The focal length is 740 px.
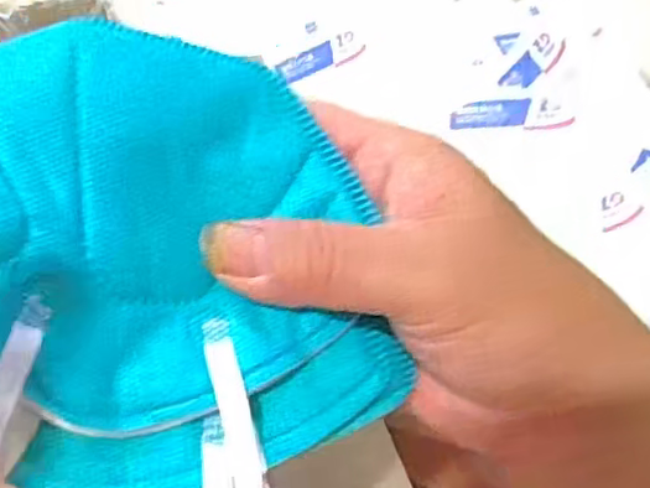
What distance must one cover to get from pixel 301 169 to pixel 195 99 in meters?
0.037

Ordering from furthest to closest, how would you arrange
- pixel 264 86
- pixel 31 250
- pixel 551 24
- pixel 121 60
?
pixel 551 24 → pixel 264 86 → pixel 121 60 → pixel 31 250

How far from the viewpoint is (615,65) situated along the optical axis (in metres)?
0.737

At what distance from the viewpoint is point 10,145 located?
6.47 inches

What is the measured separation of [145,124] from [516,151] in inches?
20.70

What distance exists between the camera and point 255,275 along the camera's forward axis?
0.194 meters

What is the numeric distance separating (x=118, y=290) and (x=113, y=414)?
31 mm

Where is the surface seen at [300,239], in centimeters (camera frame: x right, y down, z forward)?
(-0.7, -0.1, 19.8)

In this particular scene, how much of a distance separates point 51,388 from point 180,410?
3.5cm

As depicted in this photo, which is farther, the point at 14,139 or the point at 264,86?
the point at 264,86

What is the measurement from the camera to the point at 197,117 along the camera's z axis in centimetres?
19.9

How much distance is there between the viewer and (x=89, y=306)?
0.173 m

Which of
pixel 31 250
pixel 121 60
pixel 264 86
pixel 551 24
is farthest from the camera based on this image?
pixel 551 24

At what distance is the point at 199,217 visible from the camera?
7.78 inches

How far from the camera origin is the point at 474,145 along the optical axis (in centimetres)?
67.8

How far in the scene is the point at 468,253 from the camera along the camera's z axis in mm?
205

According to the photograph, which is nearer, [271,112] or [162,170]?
[162,170]

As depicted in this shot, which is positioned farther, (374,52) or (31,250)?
(374,52)

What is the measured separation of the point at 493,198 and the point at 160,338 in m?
0.099

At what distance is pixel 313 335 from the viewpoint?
0.692 ft

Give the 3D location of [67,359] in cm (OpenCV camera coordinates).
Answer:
(-6.1, 2.8, 16.9)

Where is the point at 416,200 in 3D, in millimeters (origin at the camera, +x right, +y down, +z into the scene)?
(23, -12, 215)

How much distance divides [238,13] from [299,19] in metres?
0.061
